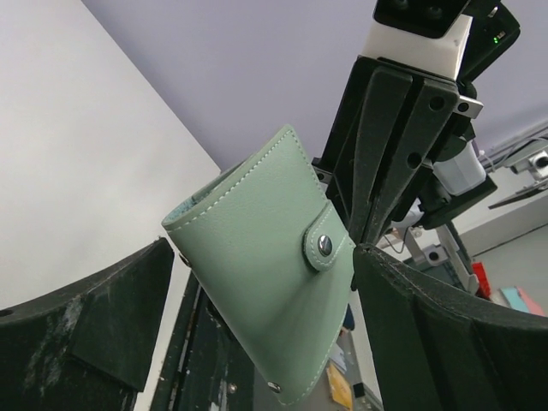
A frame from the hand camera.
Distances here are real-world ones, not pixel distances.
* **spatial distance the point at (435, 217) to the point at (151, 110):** 518 mm
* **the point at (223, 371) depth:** 431 mm
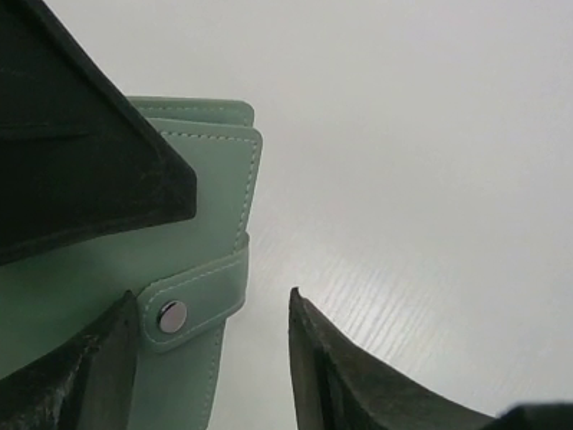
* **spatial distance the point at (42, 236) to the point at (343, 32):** 333 mm
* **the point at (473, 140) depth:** 414 mm
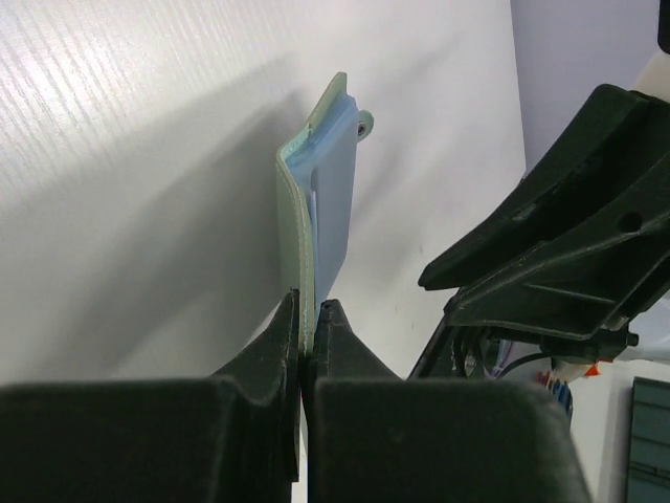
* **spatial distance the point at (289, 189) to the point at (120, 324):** 88 mm
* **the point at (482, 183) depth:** 494 mm
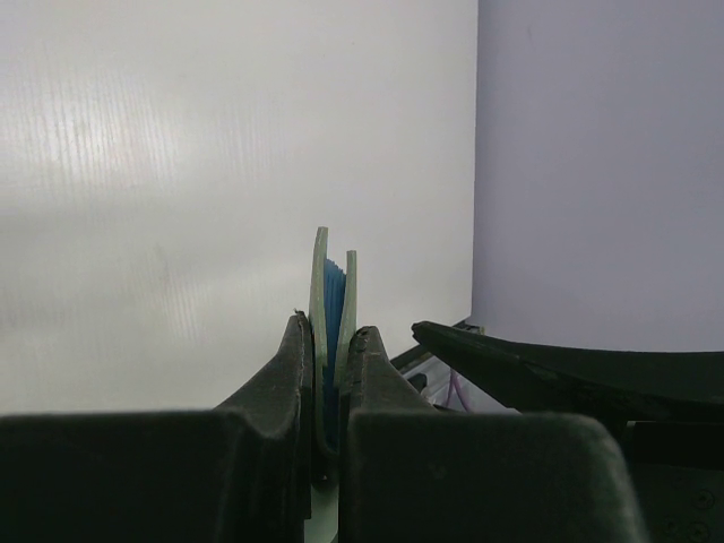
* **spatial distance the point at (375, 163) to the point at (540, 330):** 426 mm
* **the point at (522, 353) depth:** 173 mm
